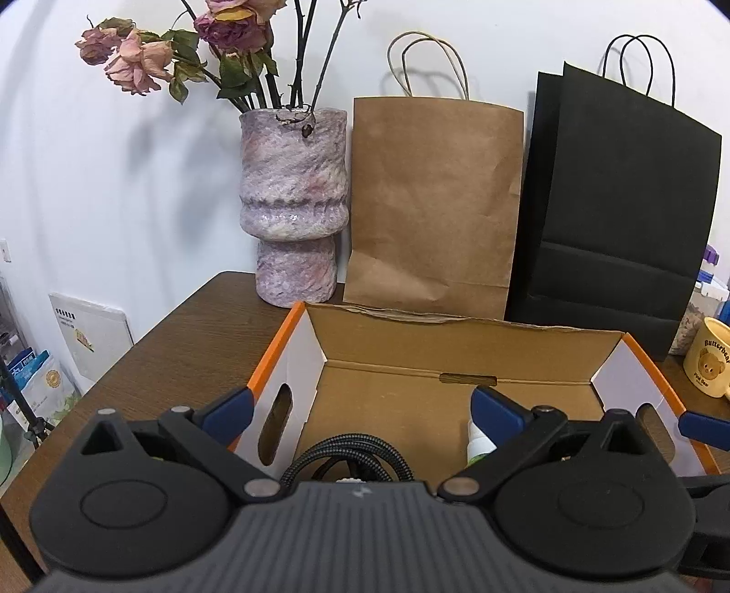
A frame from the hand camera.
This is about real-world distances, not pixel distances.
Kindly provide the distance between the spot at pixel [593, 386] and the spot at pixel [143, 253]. approximately 30.1 inches
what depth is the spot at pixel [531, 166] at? approximately 13.8 inches
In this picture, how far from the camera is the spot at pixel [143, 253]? approximately 22.6 inches
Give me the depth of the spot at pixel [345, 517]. approximately 2.0 inches
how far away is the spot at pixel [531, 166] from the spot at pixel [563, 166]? approximately 2.8 inches
